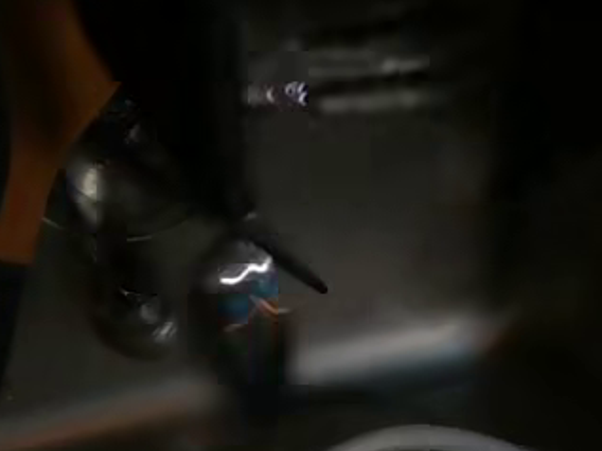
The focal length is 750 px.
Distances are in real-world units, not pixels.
- direct distance pixel (548,444)–pixel (12,199): 0.29 meters.
- sensor-to-pixel (343,234) distance: 0.40 meters.
- lens-to-pixel (493,442) distance: 0.36 meters.
- depth to pixel (12,199): 0.35 meters.
- camera-to-pixel (373,120) distance: 0.36 meters.
- straight-line distance pixel (343,234) to pixel (25,137): 0.16 meters.
- depth to pixel (548,444): 0.37 meters.
- pixel (392,171) camera range: 0.38 meters.
